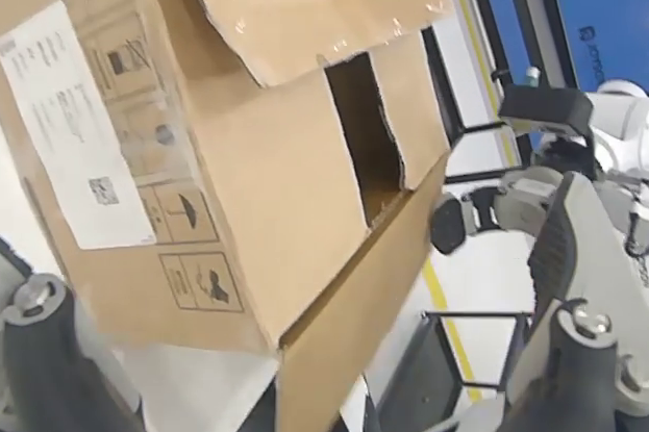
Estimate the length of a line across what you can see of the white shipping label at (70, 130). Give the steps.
Real size ≈ 12.6 cm
Opposite edges: (27, 20), (117, 247)
Size in pixels = √((117 − 27)² + (247 − 20)²) = 244 px
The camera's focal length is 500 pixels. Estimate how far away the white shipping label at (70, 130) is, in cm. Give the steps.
Depth = focal length × real size ÷ size in pixels = 500 × 12.6 ÷ 244 = 25.8 cm
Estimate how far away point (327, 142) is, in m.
0.294
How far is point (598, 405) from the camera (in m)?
0.068
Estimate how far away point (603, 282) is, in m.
0.099
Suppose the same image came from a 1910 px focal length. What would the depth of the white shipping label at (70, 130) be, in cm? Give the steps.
Depth = focal length × real size ÷ size in pixels = 1910 × 12.6 ÷ 244 = 98.6 cm
